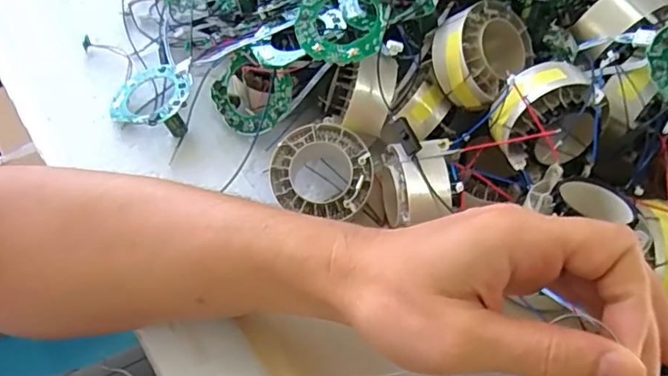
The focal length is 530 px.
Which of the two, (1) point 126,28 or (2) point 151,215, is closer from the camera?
(2) point 151,215

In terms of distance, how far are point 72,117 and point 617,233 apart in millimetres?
376

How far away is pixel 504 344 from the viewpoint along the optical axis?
0.639ft

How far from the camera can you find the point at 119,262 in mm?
269

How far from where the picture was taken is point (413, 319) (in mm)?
206

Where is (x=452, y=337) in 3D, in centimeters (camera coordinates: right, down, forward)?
(4.4, 5.5, 19.6)

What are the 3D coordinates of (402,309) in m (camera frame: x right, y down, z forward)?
(0.027, 0.048, 0.209)

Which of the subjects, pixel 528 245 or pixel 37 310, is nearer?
pixel 528 245

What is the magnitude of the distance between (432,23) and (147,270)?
0.785 feet

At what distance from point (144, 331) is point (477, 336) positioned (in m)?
0.207

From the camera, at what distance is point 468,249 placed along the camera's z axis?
20.3 centimetres

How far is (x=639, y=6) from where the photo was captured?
0.333 m

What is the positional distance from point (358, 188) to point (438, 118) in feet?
0.260

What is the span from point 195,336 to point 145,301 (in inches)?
2.14

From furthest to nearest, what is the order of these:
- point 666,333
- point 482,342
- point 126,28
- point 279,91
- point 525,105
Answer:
1. point 126,28
2. point 279,91
3. point 525,105
4. point 666,333
5. point 482,342

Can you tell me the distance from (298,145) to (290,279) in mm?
123

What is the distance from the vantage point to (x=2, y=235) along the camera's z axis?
0.274 meters

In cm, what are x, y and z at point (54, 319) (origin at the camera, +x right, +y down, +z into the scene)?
(-15.1, 7.1, 28.7)

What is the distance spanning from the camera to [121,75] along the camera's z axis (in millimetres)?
430

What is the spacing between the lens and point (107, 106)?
1.351ft

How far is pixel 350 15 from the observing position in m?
0.366

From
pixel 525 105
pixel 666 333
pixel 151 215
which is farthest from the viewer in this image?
pixel 525 105
